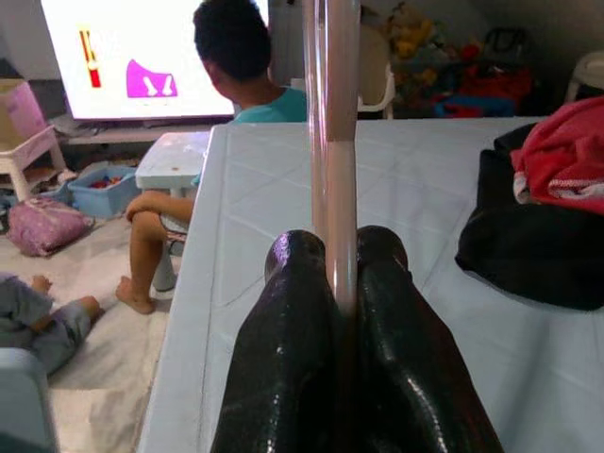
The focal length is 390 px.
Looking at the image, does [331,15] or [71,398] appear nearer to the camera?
[331,15]

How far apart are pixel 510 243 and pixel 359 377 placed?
0.280 metres

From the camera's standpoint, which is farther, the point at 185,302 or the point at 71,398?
the point at 71,398

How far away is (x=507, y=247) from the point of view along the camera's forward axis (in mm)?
302

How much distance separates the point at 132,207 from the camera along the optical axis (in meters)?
1.125

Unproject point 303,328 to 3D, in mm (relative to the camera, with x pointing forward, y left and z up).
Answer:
(61, 0, -17)

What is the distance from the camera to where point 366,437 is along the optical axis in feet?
0.216

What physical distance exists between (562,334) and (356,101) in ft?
0.803

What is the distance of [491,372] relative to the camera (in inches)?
8.66

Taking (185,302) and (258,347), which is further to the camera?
(185,302)

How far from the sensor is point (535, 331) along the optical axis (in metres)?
0.248

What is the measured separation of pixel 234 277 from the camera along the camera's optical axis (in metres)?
0.284

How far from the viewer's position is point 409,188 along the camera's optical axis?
457mm

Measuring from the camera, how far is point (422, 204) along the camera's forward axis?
1.373ft

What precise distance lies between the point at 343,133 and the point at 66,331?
129.4cm

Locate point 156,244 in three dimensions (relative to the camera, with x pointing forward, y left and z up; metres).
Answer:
(1.165, 0.449, -0.065)

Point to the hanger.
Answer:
(330, 131)

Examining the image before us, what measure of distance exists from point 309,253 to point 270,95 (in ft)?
2.983
